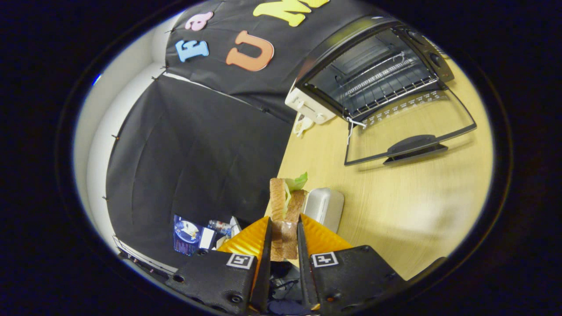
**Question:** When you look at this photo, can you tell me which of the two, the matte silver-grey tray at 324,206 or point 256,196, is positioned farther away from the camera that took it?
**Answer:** point 256,196

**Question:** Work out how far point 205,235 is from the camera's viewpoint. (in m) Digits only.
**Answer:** 0.59

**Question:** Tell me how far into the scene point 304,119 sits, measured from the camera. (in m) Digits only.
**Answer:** 0.58

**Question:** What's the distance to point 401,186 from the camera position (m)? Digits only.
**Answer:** 0.17

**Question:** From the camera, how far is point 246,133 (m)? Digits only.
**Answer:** 0.92

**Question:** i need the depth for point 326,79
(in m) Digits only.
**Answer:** 0.29

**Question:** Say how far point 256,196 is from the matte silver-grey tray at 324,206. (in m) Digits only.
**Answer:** 0.77

